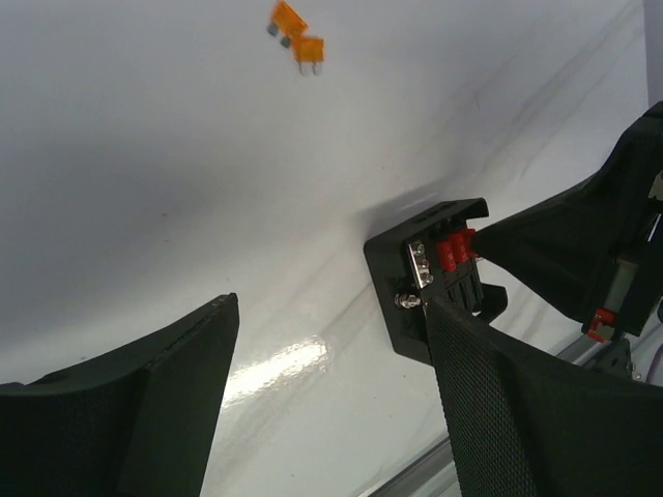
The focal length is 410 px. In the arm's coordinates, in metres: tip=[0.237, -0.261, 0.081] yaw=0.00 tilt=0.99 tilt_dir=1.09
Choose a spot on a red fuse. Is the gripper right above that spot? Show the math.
Red fuse: pixel (445, 253)
Spot straight below the gripper: (235, 280)
Offset right in the image ≈ 0.126 m
Offset up in the image ≈ 0.011 m
Image right, in the arm's axes = (cos(yaw), sin(yaw)) = (cos(0.00), sin(0.00)) = (1.000, 0.000)
Image up, in the arm's axes = (-sin(yaw), cos(yaw)) = (0.000, 1.000)
Move = offset right * image right + offset up * image up = 0.126 * (1.000, 0.000) + 0.011 * (0.000, 1.000) = (0.126, 0.011) m
Goal = tip + move = (0.237, -0.261) + (0.126, 0.011) = (0.363, -0.250) m
Length of the move = sqrt(0.126^2 + 0.011^2) = 0.126 m
Lined up (within 0.02 m)? 0.126 >= 0.02, so no
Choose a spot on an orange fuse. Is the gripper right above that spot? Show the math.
Orange fuse: pixel (309, 47)
Spot straight below the gripper: (235, 280)
Offset right in the image ≈ 0.043 m
Offset up in the image ≈ 0.129 m
Image right, in the arm's axes = (cos(yaw), sin(yaw)) = (cos(0.00), sin(0.00)) = (1.000, 0.000)
Image up, in the arm's axes = (-sin(yaw), cos(yaw)) = (0.000, 1.000)
Move = offset right * image right + offset up * image up = 0.043 * (1.000, 0.000) + 0.129 * (0.000, 1.000) = (0.043, 0.129) m
Goal = tip + move = (0.237, -0.261) + (0.043, 0.129) = (0.280, -0.132) m
Length of the move = sqrt(0.043^2 + 0.129^2) = 0.136 m
Lined up (within 0.02 m)? 0.136 >= 0.02, so no
